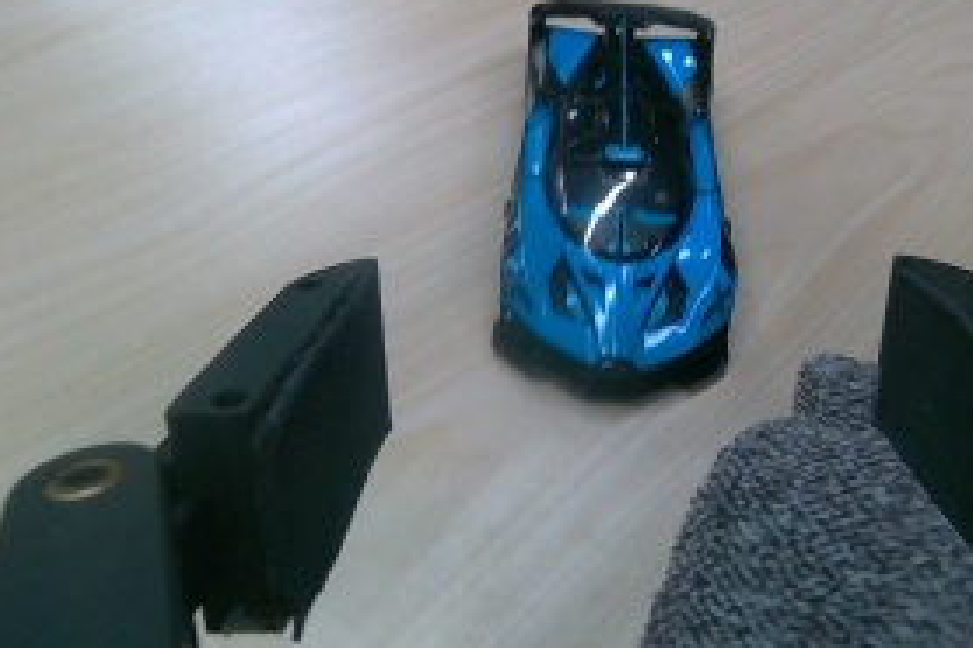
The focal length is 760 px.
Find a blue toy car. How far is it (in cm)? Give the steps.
Position in the image: (617, 253)
Edge pixels: (514, 189), (723, 207)
Size in pixels = √((723 − 514)² + (207 − 189)²) = 210 px
Actual size ≈ 6.3 cm
Depth = focal length × actual size ÷ size in pixels = 760 × 6.3 ÷ 210 = 22.8 cm
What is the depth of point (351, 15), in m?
0.324
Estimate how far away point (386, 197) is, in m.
0.256
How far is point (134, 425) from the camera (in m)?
0.196
